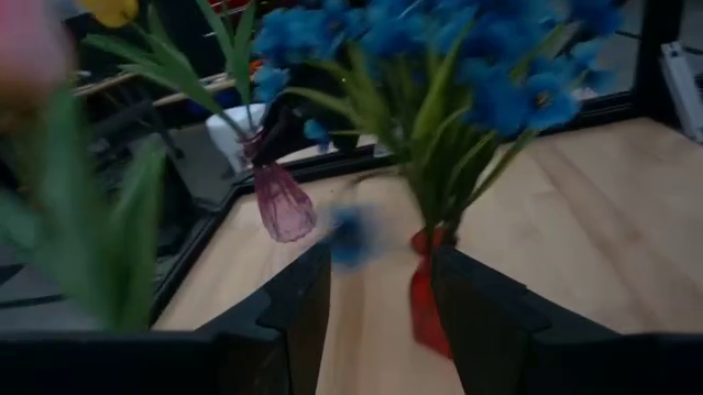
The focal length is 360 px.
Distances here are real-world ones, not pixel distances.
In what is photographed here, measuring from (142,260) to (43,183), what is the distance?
1.83 inches

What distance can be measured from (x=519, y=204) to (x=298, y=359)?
1.497 ft

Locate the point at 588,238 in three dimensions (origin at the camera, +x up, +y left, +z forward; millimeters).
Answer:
(-44, -256, 380)

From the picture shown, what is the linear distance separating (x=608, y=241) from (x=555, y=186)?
0.118 meters

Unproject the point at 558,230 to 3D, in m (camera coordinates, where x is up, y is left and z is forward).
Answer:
(-0.038, -0.235, 0.402)

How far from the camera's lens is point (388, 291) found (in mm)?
394

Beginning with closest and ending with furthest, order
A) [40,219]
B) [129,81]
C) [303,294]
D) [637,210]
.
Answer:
[303,294], [40,219], [637,210], [129,81]

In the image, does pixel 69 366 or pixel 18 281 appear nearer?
pixel 69 366

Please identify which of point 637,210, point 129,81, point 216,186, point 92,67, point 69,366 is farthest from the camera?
point 92,67

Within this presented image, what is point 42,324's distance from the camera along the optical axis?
6.262 ft

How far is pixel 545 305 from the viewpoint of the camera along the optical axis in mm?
68

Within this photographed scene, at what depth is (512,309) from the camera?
66mm

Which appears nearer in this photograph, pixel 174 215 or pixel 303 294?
pixel 303 294

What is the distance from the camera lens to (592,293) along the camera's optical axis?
0.324 m

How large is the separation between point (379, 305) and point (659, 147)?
44.3cm

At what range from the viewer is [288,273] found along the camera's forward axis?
8.2cm

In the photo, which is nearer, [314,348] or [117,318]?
[314,348]

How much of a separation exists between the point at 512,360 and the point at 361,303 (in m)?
0.339

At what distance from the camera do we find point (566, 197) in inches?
17.55

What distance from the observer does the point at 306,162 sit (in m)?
0.713

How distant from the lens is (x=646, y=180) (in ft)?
1.416

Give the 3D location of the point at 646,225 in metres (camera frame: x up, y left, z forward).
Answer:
(-0.029, -0.316, 0.375)

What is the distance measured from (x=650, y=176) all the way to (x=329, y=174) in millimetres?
476
